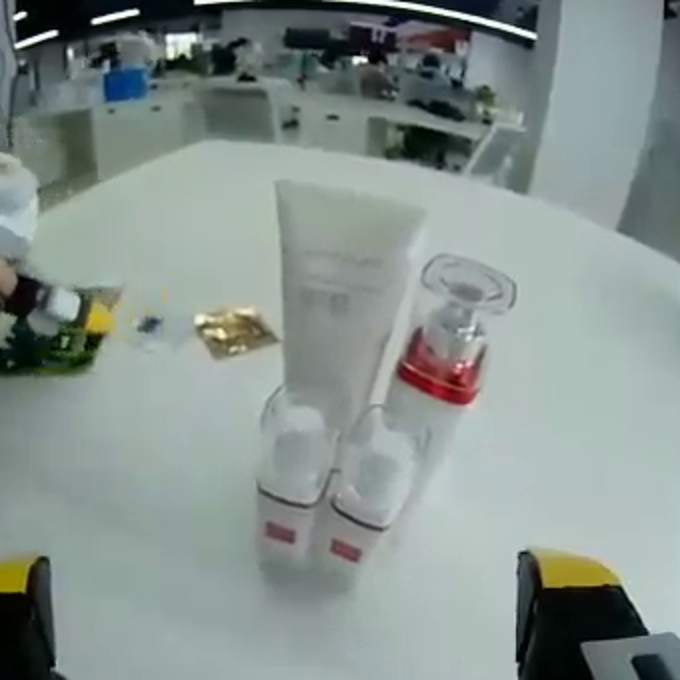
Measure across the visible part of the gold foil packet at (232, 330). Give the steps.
True size: about 6.3 cm
Endpoints: (202, 338), (266, 322)
Size in the image = sqrt((266 - 202)^2 + (338 - 322)^2) = 66 px
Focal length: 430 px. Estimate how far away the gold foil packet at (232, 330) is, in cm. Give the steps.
Depth = focal length * true size / size in the image = 430 * 6.3 / 66 = 41.0 cm
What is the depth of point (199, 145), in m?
1.06
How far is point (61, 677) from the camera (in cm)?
16.3
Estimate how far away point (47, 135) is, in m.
2.69
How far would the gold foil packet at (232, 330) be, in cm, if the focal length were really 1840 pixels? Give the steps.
Depth = focal length * true size / size in the image = 1840 * 6.3 / 66 = 175.6 cm
